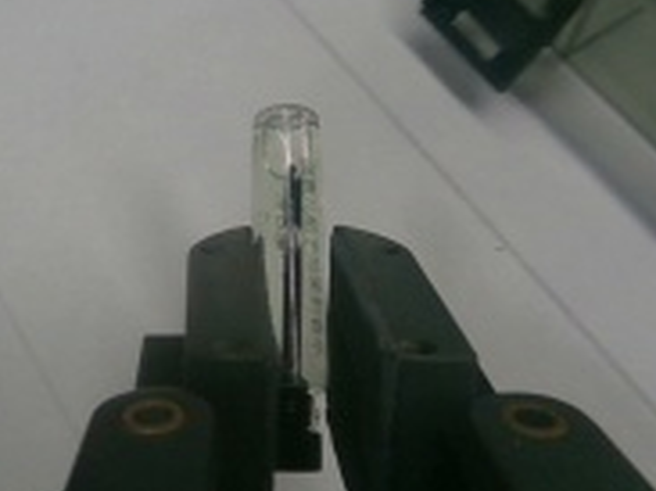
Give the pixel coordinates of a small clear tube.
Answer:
(288,180)

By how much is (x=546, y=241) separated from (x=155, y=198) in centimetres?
8.1

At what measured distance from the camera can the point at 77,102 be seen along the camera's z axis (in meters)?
0.173

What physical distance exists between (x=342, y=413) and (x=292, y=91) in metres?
0.104

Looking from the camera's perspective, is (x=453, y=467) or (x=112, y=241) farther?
(x=112, y=241)

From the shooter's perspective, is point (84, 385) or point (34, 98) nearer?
point (84, 385)

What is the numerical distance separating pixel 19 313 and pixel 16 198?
0.088 feet

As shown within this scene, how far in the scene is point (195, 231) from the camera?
162 mm

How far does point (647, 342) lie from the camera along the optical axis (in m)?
0.158

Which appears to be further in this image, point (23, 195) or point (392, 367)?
point (23, 195)

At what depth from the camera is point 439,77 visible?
0.180m

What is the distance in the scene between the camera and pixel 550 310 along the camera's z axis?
15.9cm

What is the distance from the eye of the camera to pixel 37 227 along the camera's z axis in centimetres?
16.0

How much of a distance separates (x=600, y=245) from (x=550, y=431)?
0.333 ft

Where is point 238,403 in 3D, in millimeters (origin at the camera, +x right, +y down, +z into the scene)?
(-9, 15, 75)

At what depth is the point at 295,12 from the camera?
0.186m

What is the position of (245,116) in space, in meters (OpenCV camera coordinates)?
(-0.019, -0.029, 0.174)

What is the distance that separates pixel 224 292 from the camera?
0.087 metres
